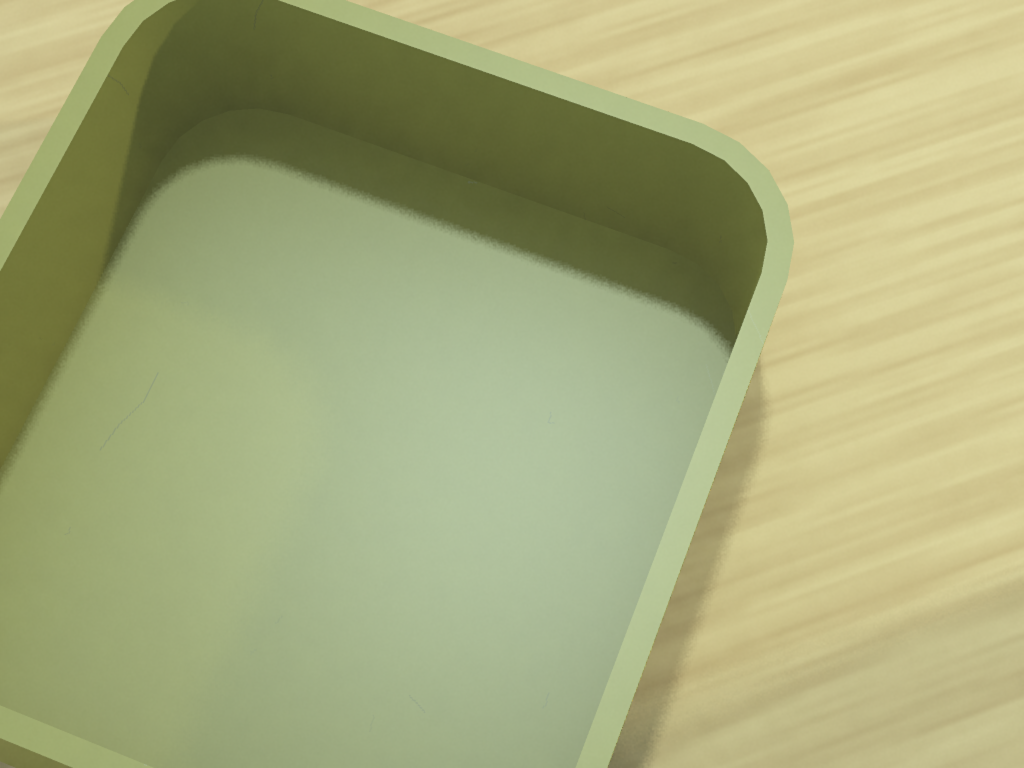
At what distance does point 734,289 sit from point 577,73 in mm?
73

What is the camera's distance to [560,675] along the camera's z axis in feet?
1.28

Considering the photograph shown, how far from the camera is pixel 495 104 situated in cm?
39.9

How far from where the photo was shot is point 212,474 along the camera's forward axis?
40.7 centimetres

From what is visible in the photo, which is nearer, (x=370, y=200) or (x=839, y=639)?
(x=839, y=639)

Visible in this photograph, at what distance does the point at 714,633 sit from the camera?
39.9 centimetres

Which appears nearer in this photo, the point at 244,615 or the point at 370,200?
the point at 244,615

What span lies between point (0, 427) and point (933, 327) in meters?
0.21

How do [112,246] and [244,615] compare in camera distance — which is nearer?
[244,615]

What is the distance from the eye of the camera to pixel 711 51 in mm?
453

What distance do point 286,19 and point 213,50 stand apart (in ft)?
0.08

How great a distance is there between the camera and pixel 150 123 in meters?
0.42

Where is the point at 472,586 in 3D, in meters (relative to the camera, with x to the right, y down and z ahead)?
(-0.009, 0.044, 0.399)

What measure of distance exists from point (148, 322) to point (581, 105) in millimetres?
112

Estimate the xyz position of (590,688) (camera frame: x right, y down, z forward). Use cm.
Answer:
(1.7, 6.4, 39.1)

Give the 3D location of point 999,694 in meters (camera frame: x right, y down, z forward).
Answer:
(0.104, 0.066, 0.395)

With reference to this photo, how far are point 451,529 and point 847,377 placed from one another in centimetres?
9.7

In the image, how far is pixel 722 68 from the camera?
17.75 inches

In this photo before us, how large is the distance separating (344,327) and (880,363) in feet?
0.40

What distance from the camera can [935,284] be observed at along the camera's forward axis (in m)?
0.43

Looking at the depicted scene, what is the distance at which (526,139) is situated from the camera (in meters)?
0.41
